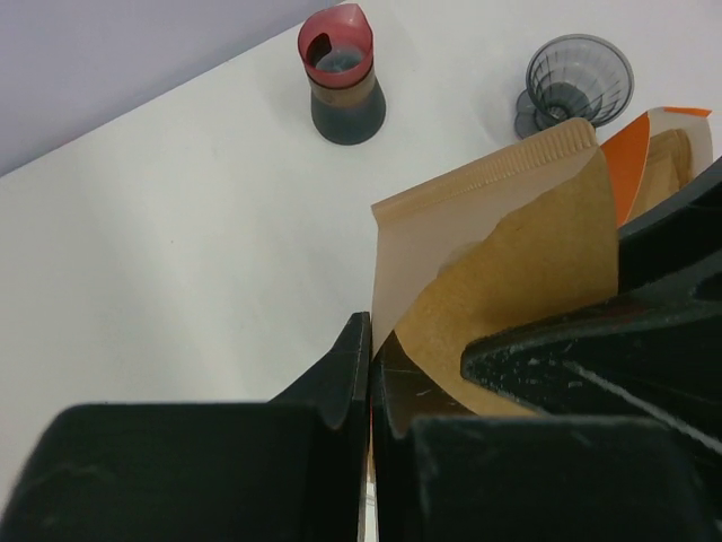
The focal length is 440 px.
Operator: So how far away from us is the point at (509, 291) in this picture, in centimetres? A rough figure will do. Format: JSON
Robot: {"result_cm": 14}
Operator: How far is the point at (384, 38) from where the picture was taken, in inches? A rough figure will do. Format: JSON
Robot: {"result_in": 22}
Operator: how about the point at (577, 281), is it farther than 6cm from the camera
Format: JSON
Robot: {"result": true}
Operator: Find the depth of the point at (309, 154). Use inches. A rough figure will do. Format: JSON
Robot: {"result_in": 21}
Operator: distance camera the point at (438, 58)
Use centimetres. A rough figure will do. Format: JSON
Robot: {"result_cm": 54}
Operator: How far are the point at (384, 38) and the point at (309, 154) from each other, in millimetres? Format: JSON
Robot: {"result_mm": 178}
